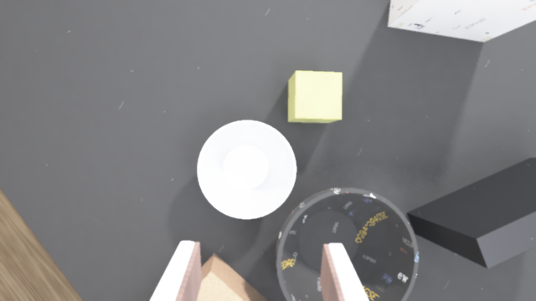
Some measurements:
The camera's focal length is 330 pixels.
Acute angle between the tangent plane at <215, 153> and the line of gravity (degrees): 29
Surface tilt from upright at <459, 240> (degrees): 0
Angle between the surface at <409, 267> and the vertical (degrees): 3
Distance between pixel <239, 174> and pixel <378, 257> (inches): 8.0
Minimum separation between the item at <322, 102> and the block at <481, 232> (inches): 6.4
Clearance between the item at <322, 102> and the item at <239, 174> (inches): 1.0
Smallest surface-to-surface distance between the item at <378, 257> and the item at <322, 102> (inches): 3.1
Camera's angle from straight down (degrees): 6
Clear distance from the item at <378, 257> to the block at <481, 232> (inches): 1.4
